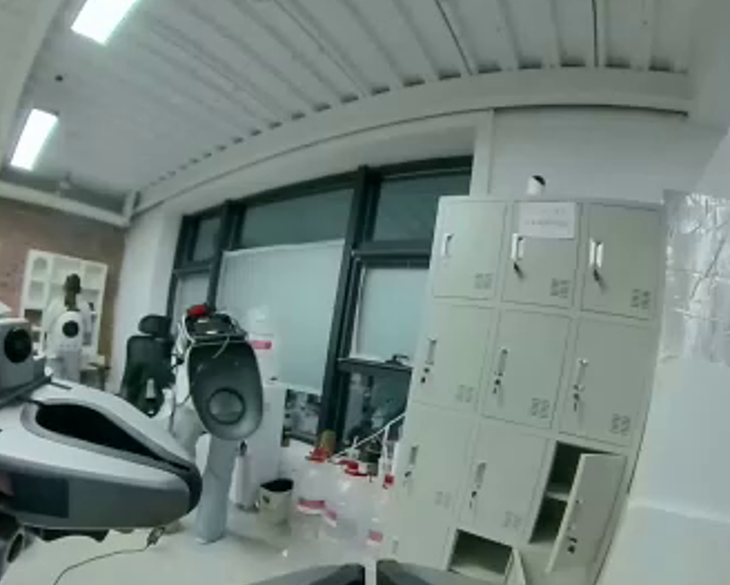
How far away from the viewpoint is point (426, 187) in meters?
2.758

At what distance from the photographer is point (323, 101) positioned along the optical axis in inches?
110.00

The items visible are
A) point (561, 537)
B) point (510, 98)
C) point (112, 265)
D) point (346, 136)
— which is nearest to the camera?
point (561, 537)

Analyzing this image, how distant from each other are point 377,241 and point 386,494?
1.830 m

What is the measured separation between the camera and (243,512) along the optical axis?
187.6 cm

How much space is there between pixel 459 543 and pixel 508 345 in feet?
3.123

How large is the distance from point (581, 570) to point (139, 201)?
242.89 inches

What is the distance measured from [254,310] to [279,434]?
0.927 metres

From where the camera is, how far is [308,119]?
9.759ft

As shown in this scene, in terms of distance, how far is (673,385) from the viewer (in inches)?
35.09

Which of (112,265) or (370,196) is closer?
(370,196)

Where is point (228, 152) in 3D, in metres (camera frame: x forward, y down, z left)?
(3.543, -1.543, 1.421)

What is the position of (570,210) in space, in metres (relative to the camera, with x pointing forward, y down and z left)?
(1.300, -0.373, -0.825)

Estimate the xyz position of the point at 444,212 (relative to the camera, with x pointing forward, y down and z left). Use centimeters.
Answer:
(158.7, -37.7, -35.9)

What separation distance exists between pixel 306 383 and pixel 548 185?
227.2 cm

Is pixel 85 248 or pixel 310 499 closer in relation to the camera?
pixel 310 499

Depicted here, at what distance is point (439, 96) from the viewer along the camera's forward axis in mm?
2339

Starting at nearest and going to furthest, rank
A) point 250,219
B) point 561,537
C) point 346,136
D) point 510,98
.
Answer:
1. point 561,537
2. point 510,98
3. point 346,136
4. point 250,219

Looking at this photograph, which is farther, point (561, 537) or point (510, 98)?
point (510, 98)

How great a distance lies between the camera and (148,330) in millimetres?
2998

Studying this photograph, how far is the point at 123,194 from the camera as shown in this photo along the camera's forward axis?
184.64 inches

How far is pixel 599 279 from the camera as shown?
1173 mm

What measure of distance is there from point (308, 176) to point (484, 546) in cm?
329.4
